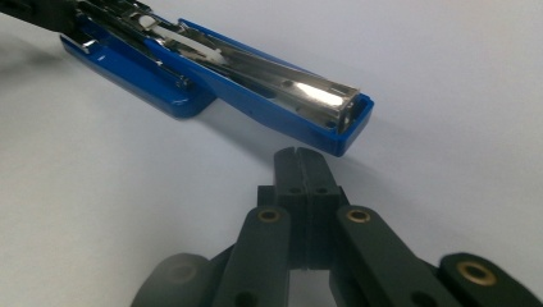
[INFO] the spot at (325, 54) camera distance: 17.6 centimeters.
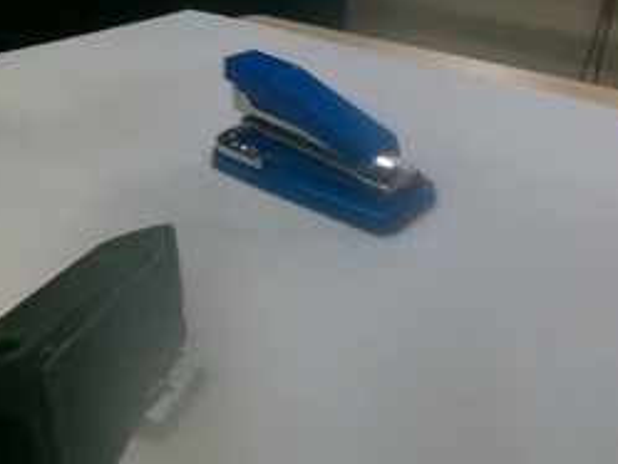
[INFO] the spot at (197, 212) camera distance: 28.9 centimeters.
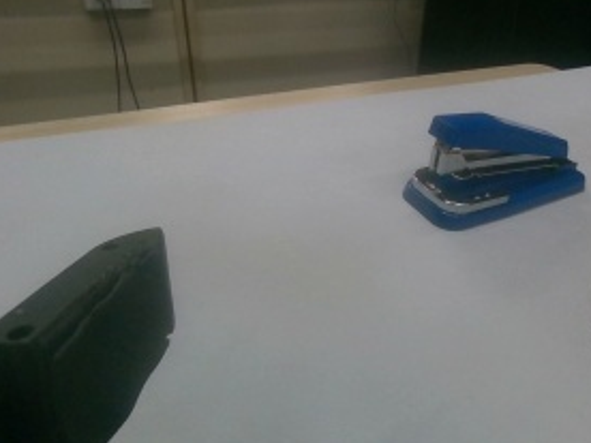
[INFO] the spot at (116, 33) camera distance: 133.7 centimeters.
